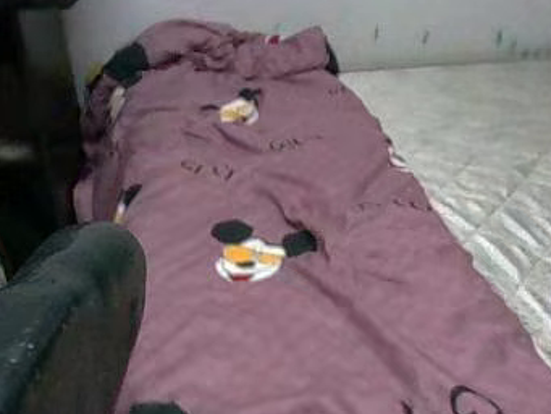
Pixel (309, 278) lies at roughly 73.8 centimetres from the camera.
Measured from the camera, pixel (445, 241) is 77.4 centimetres away.
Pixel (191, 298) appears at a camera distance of 71.8 centimetres.
